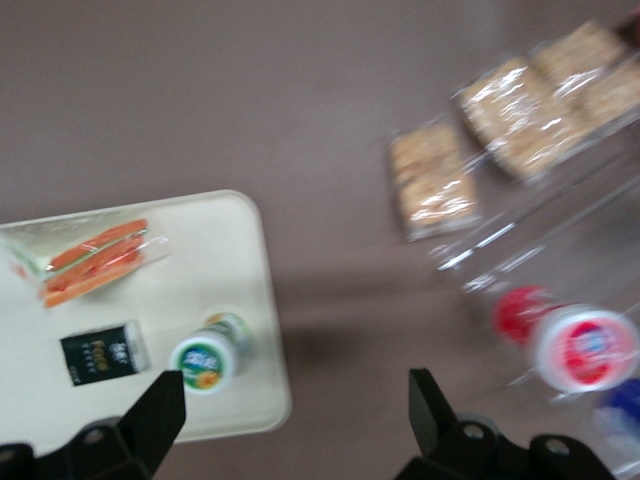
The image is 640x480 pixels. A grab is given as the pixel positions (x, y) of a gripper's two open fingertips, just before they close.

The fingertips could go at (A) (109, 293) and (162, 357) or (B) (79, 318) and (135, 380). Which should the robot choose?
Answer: B

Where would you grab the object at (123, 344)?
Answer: [[100, 315], [119, 380]]

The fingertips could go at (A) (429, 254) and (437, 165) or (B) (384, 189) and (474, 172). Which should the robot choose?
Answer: B

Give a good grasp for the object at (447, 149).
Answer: [[385, 187], [472, 172]]

